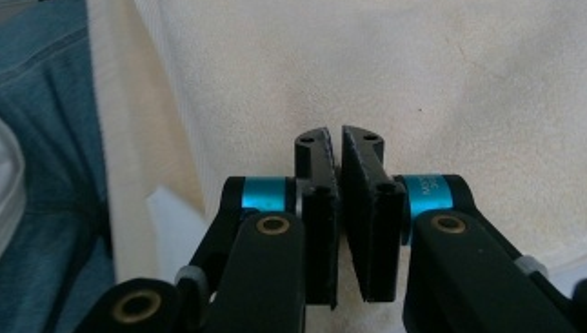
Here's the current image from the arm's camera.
Input: need distance the surface at (564, 239) to the surface at (13, 168)
Report lengths in metres. No need to be exact.
Output: 0.32 m
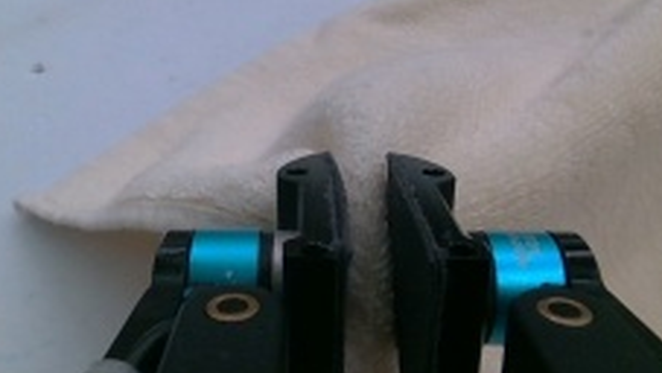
Input: need distance the surface at (252, 269) to the surface at (573, 351)
Report lengths in metres. No need to be exact.
Output: 0.04 m
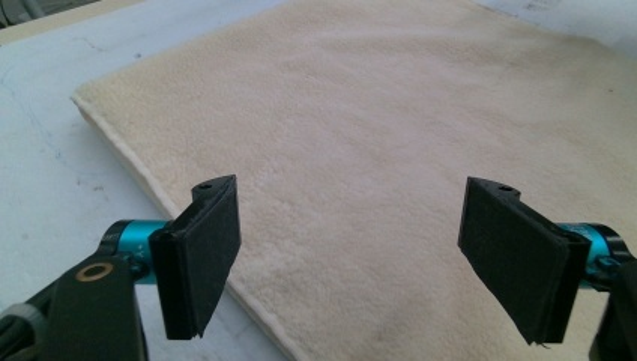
Input: need distance the surface at (388, 26) to the surface at (448, 83)
Report lengths in metres. No need to be exact.
Output: 0.08 m
